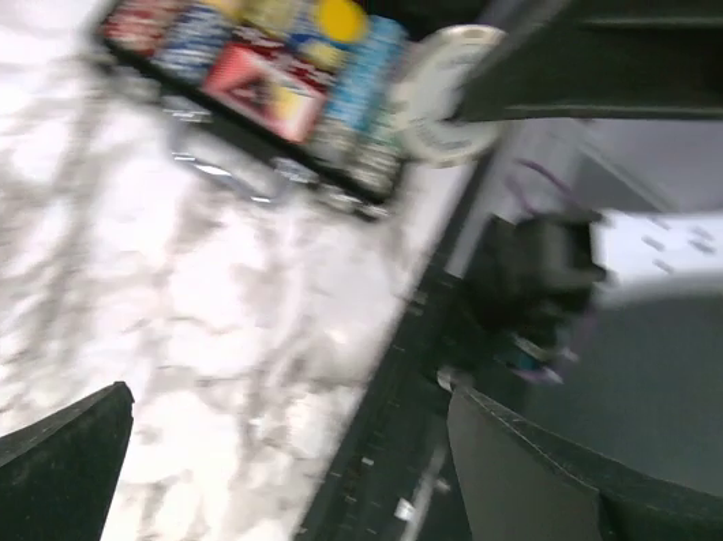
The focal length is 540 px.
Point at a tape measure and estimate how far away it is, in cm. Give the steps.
Position in the image: (424, 96)
Edge pixels: (447, 27), (447, 165)
Size in pixels = 165 - 27 = 138 px
True size ≈ 3.7 cm
Distance = focal length · true size / size in pixels = 540 · 3.7 / 138 = 14.5 cm
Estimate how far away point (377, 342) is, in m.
0.49
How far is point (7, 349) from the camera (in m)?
0.39
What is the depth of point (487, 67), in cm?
14.1
